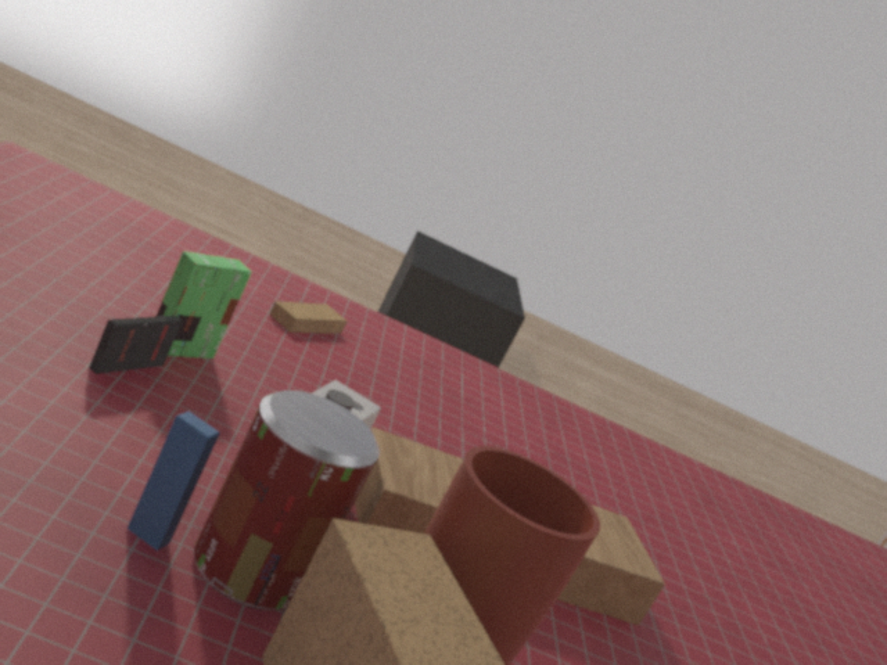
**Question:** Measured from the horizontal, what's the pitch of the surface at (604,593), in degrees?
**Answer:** 90

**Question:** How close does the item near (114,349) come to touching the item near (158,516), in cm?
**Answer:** 17.3

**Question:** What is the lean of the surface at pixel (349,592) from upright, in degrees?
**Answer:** 0

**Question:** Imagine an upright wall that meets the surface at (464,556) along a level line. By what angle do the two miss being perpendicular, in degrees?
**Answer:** 89

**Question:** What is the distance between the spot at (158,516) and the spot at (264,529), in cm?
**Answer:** 6.9

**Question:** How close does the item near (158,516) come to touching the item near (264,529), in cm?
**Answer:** 1.4

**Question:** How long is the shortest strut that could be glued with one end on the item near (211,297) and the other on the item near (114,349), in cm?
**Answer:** 1.0

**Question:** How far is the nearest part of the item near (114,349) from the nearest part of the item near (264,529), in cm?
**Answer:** 18.1

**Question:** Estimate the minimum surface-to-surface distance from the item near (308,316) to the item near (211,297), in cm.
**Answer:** 13.2

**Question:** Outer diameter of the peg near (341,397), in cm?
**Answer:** 2.0

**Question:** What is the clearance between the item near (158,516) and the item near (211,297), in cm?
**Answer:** 23.2

